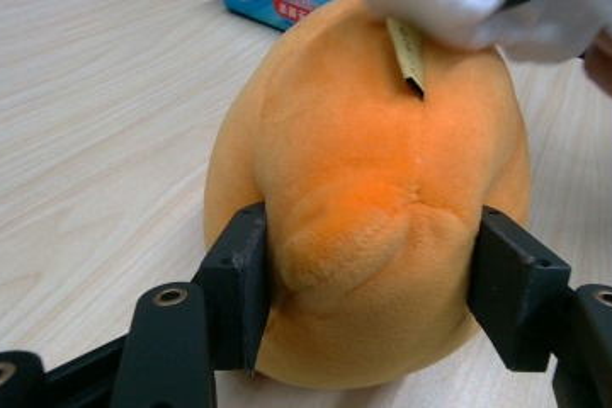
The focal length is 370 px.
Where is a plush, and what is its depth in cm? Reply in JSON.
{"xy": [374, 165], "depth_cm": 7.7}
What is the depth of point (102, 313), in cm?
15.0
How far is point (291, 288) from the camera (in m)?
0.080
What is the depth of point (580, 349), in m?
0.064
